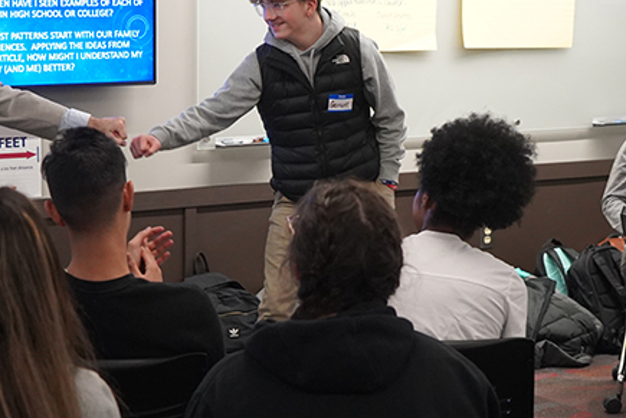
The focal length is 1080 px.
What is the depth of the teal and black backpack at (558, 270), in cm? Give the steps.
Edges: (569, 247), (558, 292)
Real span ≈ 24.3 cm
Span in the image = √((569 − 558)² + (292 − 247)²) = 46 px
Depth = focal length × real span ÷ span in the image = 1080 × 24.3 ÷ 46 = 570.5 cm
